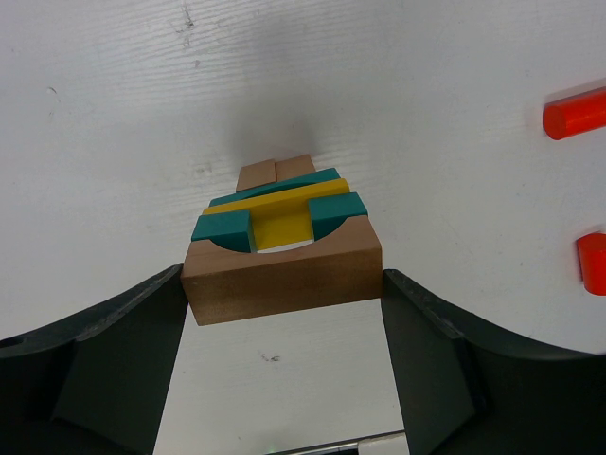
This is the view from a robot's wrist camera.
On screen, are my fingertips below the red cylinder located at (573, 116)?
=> yes
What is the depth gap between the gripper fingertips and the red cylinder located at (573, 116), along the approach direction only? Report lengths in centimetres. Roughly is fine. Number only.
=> 13
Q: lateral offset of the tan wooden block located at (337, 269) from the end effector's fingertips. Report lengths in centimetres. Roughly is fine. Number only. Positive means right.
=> 2
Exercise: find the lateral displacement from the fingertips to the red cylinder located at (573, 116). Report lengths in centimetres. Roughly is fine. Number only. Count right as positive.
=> 18
